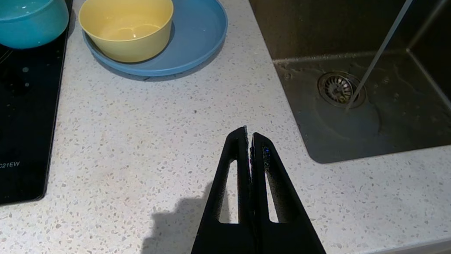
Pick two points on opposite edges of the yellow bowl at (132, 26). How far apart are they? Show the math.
Actual size ≈ 11.2 cm
Endpoints: (81, 26), (170, 26)
Apparent size = 170 - 81 = 89 px
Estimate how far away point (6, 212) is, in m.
0.269
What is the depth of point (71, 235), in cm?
26.2
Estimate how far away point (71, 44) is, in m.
0.386
